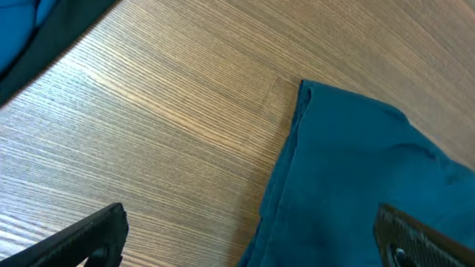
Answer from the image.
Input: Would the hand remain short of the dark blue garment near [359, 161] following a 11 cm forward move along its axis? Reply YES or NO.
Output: YES
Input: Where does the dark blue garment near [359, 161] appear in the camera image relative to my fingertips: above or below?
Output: The dark blue garment near [359, 161] appears above the fingertips in the camera image.
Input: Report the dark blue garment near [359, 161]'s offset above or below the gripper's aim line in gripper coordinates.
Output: Shift 11.0 cm down.
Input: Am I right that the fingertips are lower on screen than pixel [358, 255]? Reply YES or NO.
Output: NO.
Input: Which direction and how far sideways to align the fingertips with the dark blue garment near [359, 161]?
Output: It's 13.5 cm to the right.
